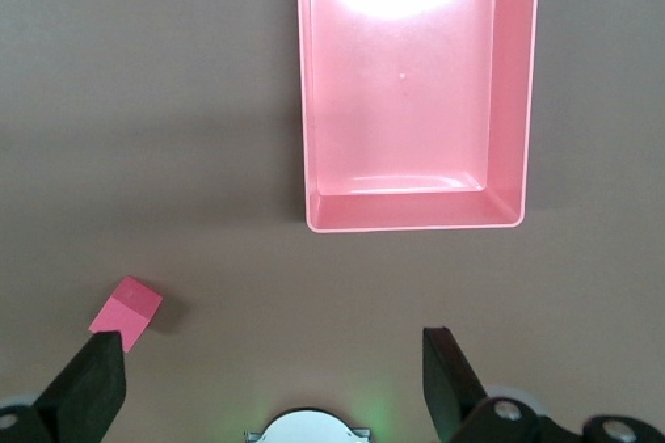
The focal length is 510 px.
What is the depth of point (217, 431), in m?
0.759
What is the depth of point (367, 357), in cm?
72.0
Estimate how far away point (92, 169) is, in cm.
66.5
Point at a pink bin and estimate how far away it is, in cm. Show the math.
Pixel: (416, 12)
Opposite edges: (302, 79), (531, 72)
Size in pixels = sqrt((531 - 302)**2 + (79 - 72)**2) = 229 px
Actual size ~ 25.3 cm
Depth = focal length * actual size / size in pixels = 510 * 25.3 / 229 = 56.3 cm
